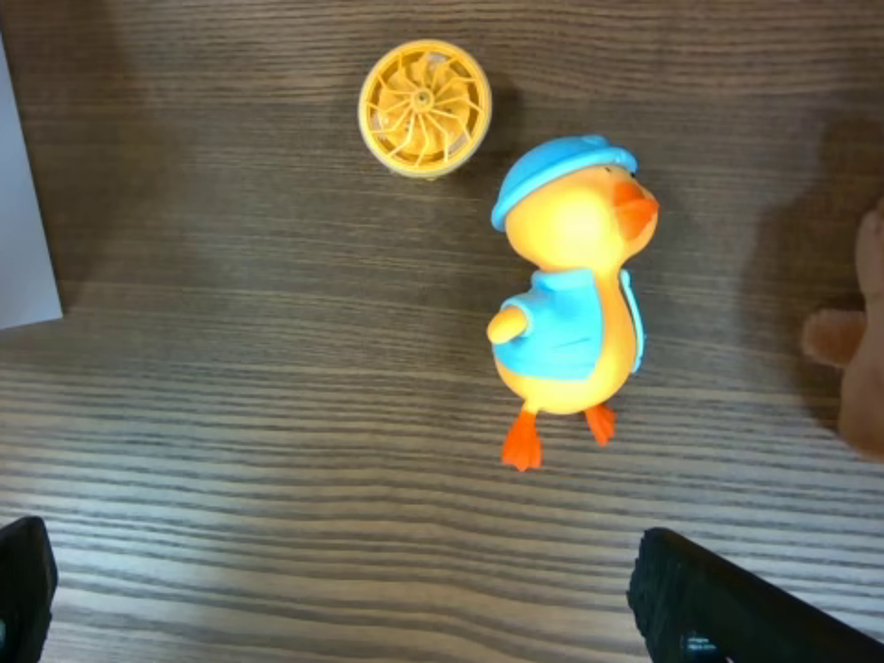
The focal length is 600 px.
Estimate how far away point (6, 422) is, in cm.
30.7
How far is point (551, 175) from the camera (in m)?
0.21
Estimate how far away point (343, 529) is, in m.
0.29
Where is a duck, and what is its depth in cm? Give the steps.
Location: (573, 214)
Edges: (566, 413), (579, 137)
Apparent size = √((579 − 566)² + (413 − 137)²) = 276 px
Physical size ≈ 10.0 cm
Distance from the camera = focal length × physical size ÷ apparent size = 600 × 10.0 ÷ 276 = 21.7 cm
